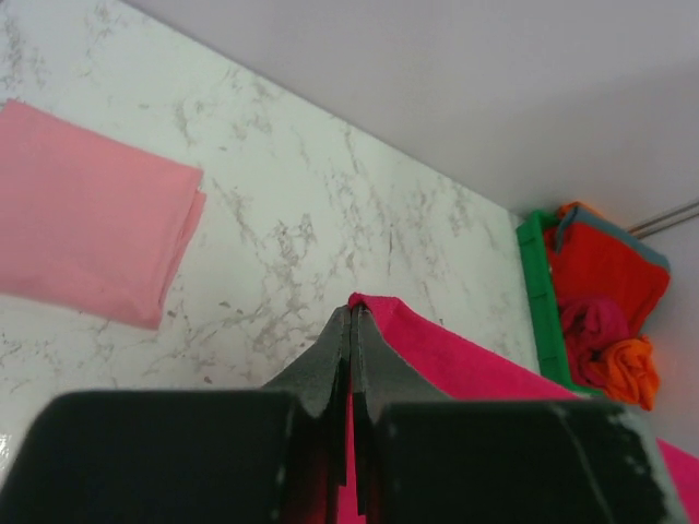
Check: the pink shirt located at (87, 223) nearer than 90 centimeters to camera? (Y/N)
Y
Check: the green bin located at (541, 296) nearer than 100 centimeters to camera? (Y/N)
Y
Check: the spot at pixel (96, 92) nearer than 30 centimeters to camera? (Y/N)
N
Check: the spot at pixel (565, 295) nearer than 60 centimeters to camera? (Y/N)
N
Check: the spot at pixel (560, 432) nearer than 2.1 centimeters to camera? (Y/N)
N
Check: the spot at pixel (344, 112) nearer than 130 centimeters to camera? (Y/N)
Y
